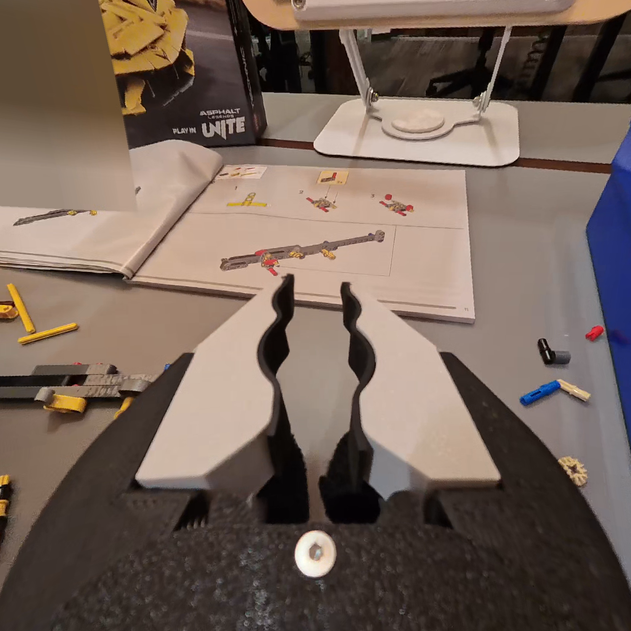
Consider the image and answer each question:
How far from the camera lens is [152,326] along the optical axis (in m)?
0.250

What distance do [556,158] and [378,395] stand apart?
15.60 inches

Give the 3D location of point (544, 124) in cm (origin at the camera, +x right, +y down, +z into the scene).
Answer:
(26.9, -22.2, 39.4)

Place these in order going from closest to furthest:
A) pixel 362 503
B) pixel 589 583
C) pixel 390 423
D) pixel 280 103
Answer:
pixel 589 583
pixel 390 423
pixel 362 503
pixel 280 103

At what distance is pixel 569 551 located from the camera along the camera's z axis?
0.170 ft

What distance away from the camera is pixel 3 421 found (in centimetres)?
21.1

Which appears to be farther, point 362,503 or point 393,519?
point 362,503

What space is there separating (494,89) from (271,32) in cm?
125.9

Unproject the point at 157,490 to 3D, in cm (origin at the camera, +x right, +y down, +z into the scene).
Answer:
(-2.9, 3.2, 6.2)

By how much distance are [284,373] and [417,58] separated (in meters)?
3.271

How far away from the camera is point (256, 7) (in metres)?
0.317

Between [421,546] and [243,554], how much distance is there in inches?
1.03

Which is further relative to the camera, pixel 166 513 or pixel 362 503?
pixel 362 503

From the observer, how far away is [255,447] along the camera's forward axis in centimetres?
6.9

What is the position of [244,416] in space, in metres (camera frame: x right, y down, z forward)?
(-0.016, 0.023, 0.076)

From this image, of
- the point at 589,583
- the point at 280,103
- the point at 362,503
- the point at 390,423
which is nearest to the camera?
the point at 589,583

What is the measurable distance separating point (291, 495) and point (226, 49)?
1.376ft

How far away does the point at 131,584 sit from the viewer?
0.152 ft

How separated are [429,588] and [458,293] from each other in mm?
216

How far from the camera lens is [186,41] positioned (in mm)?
357

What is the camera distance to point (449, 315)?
0.224 meters

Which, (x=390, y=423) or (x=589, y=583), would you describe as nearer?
(x=589, y=583)

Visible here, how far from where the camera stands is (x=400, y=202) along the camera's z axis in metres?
0.315
